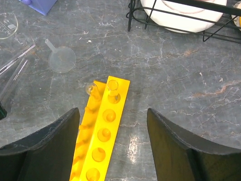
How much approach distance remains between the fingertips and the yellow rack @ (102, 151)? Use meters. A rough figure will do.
0.03 m or so.
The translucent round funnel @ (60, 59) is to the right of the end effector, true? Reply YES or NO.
NO
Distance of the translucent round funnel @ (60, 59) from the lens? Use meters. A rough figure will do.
The camera is 0.41 m from the translucent round funnel @ (60, 59).
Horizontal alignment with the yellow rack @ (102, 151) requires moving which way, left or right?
Left for the yellow rack @ (102, 151).
